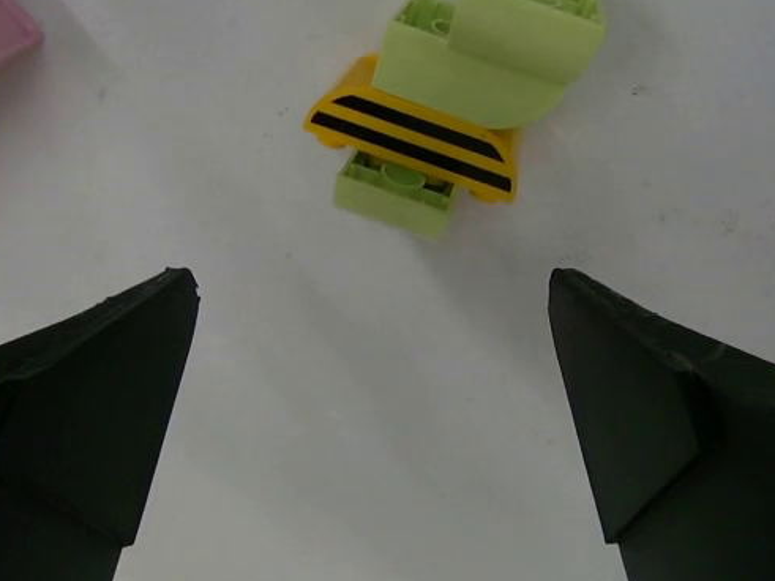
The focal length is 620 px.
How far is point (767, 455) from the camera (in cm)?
6.5
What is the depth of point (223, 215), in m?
0.24
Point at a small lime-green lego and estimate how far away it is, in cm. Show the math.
Position in the image: (389, 193)
Endpoints: (338, 176), (450, 214)
Apparent size = √((450 - 338)² + (214 - 176)²) = 118 px
Physical size ≈ 3.2 cm
Depth = focal length × physical size / apparent size = 620 × 3.2 / 118 = 16.8 cm
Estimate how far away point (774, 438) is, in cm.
6.4
